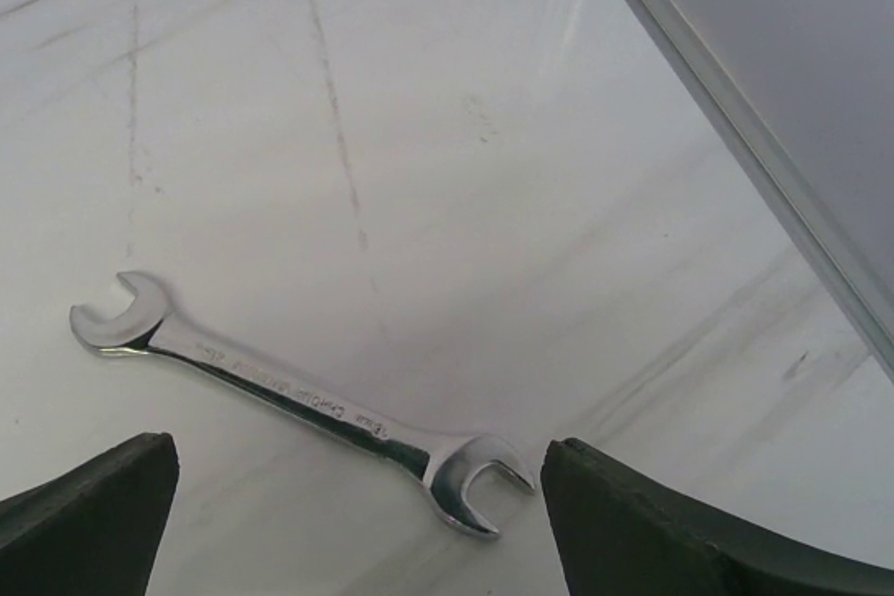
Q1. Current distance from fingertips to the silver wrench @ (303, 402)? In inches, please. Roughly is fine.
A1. 3 inches

